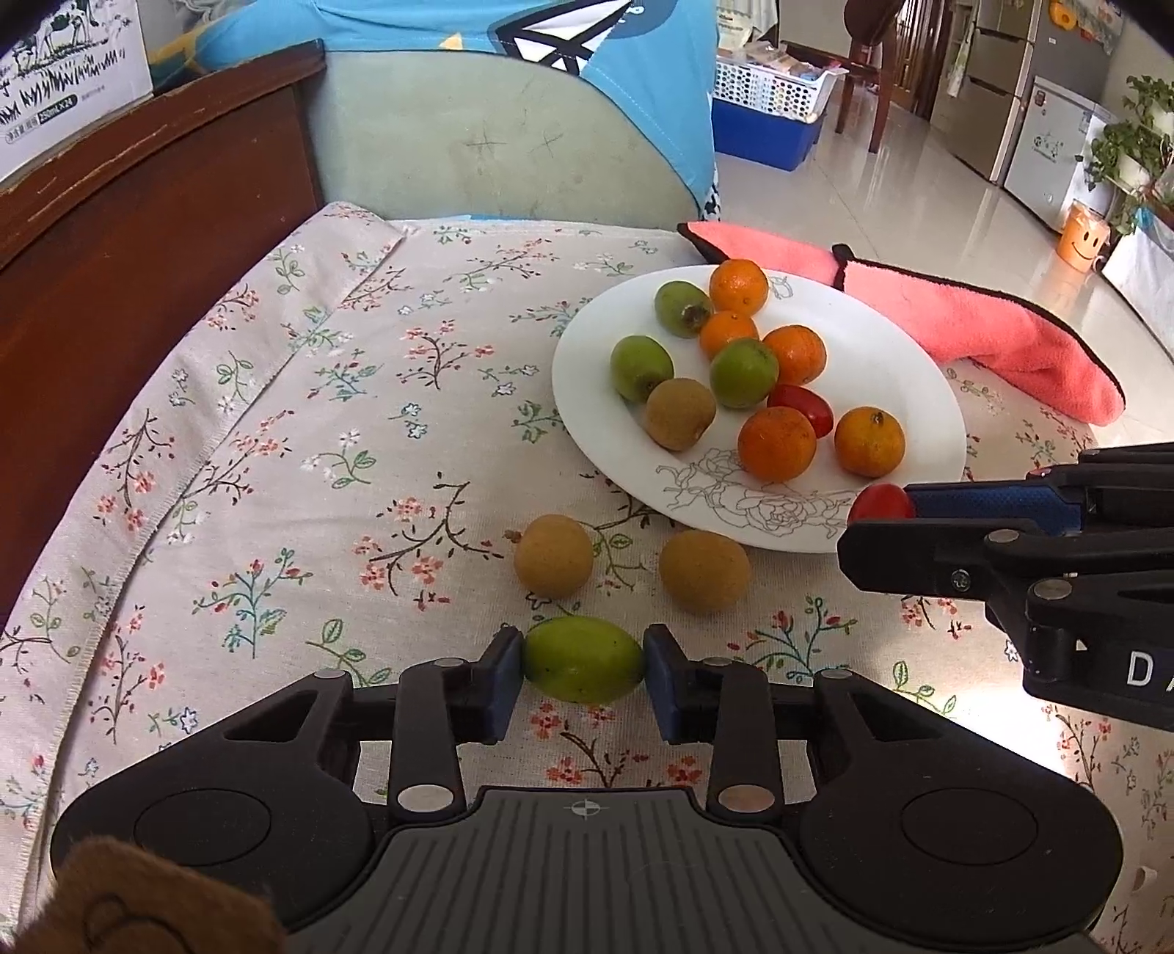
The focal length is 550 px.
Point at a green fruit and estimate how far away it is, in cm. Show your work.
Position in the image: (583, 659)
Endpoints: (580, 704), (587, 617)
Size in pixels = √((587 − 580)² + (704 − 617)²) = 87 px
True size ≈ 2.4 cm
Depth = focal length × true size ÷ size in pixels = 550 × 2.4 ÷ 87 = 15.2 cm
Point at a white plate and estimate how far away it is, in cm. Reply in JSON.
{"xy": [916, 381], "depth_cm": 24.6}
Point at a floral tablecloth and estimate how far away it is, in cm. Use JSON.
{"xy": [294, 456], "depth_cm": 23.0}
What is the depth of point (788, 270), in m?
0.31
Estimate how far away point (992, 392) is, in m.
0.27
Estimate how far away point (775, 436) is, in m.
0.20
